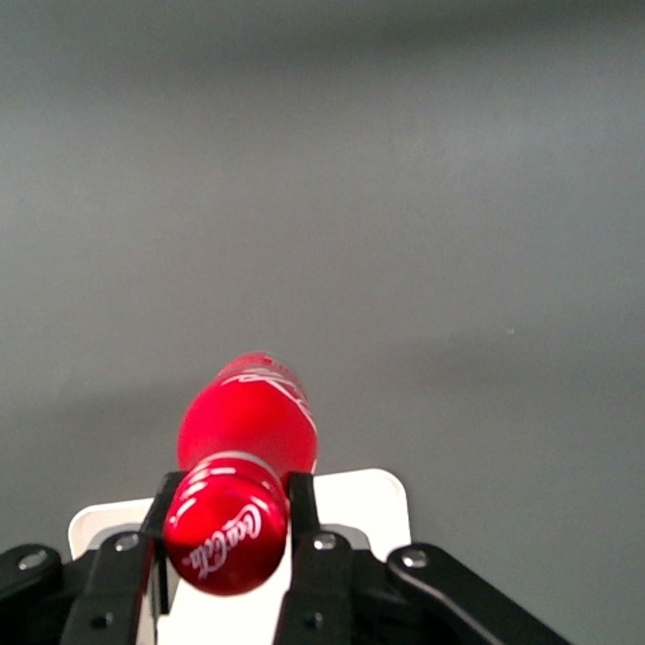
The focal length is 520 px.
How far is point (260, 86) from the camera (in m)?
0.512
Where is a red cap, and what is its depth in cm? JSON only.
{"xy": [226, 523], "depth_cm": 12.1}
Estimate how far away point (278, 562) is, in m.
0.124
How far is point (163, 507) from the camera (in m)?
0.130
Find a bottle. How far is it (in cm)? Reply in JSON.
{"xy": [247, 436], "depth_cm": 16.7}
